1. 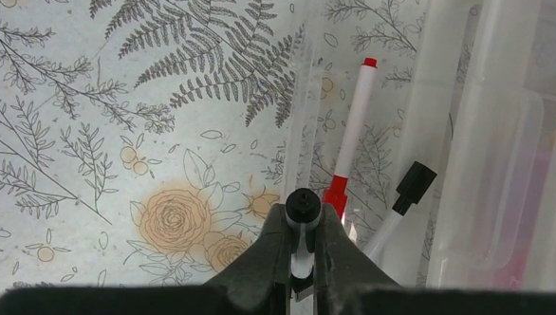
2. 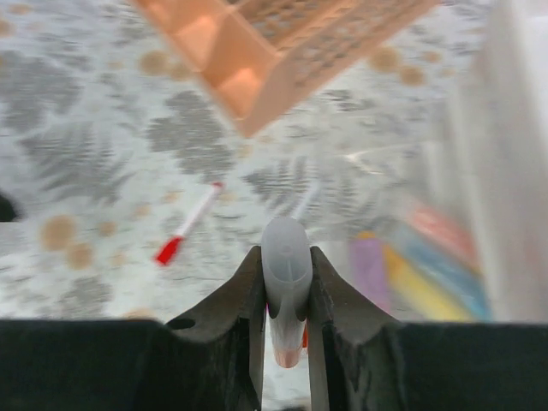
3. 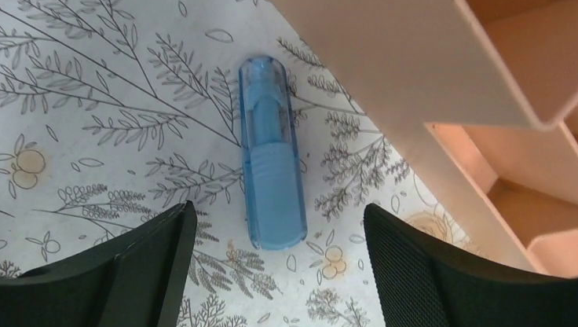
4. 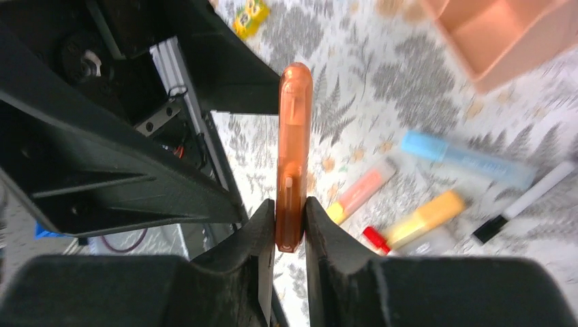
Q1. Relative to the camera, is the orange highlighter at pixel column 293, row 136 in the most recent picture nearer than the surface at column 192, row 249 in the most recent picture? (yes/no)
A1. Yes

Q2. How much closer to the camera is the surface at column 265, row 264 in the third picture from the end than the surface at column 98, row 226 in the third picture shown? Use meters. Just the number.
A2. 0.028

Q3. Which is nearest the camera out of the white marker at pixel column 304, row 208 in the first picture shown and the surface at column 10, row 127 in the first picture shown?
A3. white marker at pixel column 304, row 208 in the first picture shown

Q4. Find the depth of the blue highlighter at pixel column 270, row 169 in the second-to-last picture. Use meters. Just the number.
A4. 0.145

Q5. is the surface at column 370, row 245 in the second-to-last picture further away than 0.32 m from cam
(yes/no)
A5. No

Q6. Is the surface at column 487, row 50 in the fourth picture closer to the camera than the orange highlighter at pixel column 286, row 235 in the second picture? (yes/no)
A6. No

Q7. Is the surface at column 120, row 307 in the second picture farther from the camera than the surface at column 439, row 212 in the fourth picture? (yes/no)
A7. Yes

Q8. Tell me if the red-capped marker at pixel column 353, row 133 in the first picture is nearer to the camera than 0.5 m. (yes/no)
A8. Yes

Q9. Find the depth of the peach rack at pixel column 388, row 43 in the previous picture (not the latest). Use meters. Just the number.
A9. 0.106

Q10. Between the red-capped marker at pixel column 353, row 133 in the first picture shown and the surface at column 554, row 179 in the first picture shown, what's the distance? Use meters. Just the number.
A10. 0.122

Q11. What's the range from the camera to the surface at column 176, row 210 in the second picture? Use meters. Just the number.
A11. 0.411

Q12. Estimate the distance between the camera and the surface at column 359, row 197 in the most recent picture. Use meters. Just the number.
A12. 0.342

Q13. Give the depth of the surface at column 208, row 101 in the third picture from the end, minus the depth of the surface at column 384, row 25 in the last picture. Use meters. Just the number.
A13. 0.079

